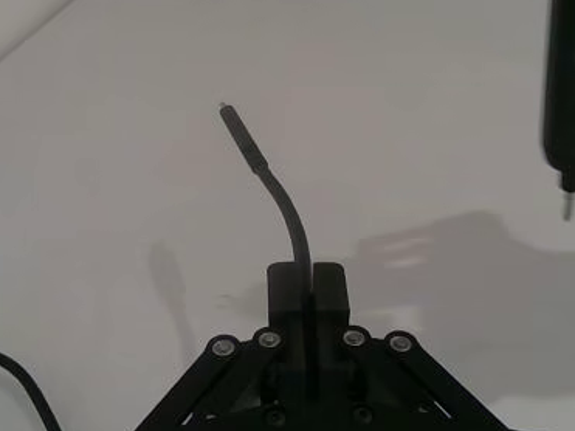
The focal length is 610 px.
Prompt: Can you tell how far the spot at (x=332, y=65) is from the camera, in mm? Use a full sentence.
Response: The depth of the spot at (x=332, y=65) is 415mm.

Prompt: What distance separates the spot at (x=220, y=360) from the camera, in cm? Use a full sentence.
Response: The camera is separated from the spot at (x=220, y=360) by 14.4cm.

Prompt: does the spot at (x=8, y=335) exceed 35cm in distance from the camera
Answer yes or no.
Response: no

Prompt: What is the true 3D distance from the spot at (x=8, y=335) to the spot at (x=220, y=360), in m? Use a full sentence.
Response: The spot at (x=220, y=360) lies at a distance from the spot at (x=8, y=335) of about 0.168m.

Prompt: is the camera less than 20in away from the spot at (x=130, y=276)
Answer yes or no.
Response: yes

